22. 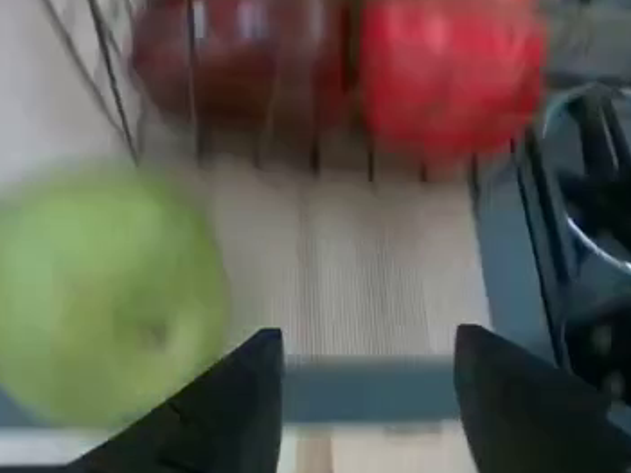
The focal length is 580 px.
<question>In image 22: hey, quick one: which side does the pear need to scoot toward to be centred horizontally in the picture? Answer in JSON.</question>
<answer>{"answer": "right"}</answer>
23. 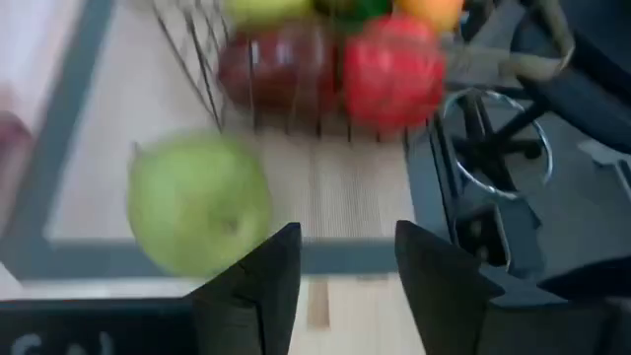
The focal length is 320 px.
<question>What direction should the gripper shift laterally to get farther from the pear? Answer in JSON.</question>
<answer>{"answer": "right"}</answer>
